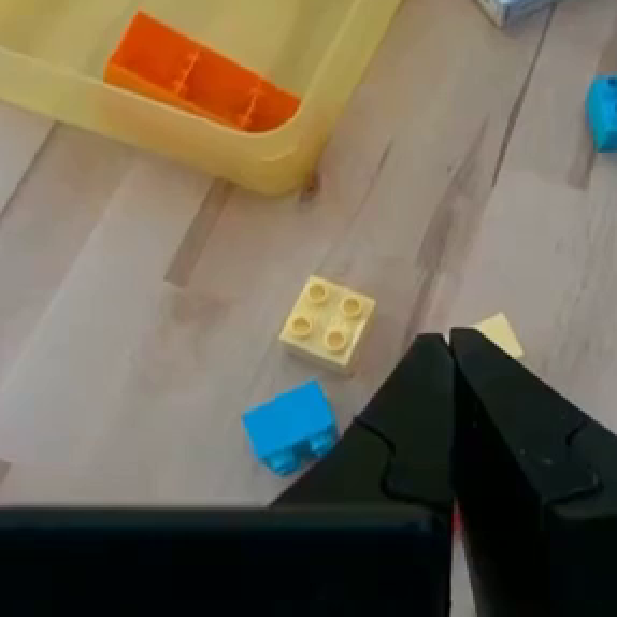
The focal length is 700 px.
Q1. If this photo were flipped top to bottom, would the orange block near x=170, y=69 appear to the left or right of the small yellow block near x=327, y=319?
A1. left

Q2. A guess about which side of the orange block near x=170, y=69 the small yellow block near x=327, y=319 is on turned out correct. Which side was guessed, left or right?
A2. right

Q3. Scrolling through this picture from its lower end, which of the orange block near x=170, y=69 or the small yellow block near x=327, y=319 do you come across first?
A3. the small yellow block

